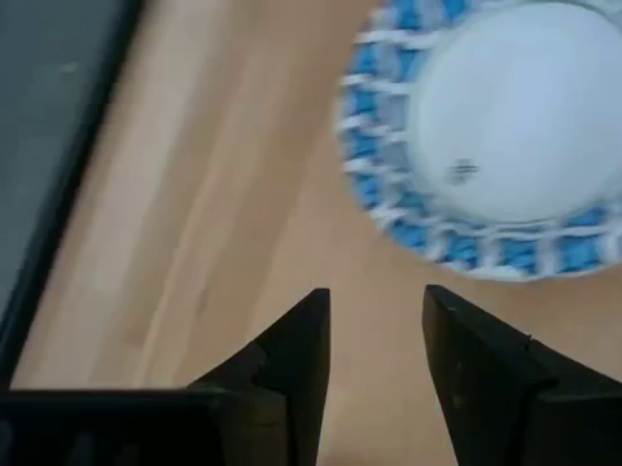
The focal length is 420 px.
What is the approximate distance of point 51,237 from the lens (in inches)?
16.42

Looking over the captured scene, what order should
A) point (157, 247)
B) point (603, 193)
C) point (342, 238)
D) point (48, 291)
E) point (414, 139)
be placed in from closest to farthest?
1. point (603, 193)
2. point (414, 139)
3. point (342, 238)
4. point (157, 247)
5. point (48, 291)

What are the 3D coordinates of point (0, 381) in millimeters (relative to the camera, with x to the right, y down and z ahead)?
(-299, 143, 415)

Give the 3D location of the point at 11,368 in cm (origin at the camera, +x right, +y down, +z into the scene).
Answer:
(-28.7, 13.0, 41.2)

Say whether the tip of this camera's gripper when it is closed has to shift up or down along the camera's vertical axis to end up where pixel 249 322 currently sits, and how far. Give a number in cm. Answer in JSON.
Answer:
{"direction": "down", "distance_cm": 4.7}

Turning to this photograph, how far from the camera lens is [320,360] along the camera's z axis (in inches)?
3.42

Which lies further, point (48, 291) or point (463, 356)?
point (48, 291)

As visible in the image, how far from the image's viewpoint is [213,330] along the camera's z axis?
1.077ft

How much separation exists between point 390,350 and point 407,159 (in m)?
0.124

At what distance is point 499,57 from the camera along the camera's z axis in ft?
0.829

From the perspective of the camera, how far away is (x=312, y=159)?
1.044 feet

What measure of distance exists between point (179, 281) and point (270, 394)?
30.5 cm

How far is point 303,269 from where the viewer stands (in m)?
0.307

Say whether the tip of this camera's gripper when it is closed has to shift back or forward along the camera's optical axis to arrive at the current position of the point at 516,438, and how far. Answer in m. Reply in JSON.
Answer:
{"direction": "back", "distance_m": 0.048}

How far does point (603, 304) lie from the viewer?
230 mm

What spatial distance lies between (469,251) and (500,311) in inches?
2.93

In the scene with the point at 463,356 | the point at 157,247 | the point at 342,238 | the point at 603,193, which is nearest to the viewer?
the point at 463,356

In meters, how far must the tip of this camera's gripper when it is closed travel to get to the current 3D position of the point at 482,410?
0.042

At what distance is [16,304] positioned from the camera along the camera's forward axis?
423mm

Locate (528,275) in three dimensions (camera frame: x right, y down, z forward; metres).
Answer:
(0.100, 0.019, 0.186)

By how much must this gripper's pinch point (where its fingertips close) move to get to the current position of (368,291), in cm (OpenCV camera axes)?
(2.4, 2.0, 17.6)

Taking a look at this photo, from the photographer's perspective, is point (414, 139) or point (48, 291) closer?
point (414, 139)

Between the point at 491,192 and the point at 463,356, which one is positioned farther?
the point at 491,192

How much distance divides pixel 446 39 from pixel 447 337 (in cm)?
23.5

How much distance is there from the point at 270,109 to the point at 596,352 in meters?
0.281

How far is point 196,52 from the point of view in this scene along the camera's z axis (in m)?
0.382

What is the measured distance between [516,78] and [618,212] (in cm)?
10.9
